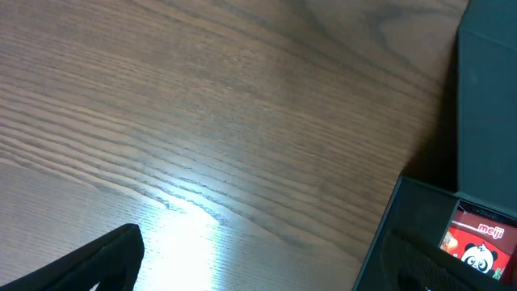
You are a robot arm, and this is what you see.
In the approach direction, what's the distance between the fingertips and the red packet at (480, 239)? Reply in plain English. It's 9.0 cm.
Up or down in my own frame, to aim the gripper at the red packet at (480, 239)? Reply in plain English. Move the gripper down.
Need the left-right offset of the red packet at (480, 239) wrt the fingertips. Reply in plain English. Estimate: 18.4 cm right.
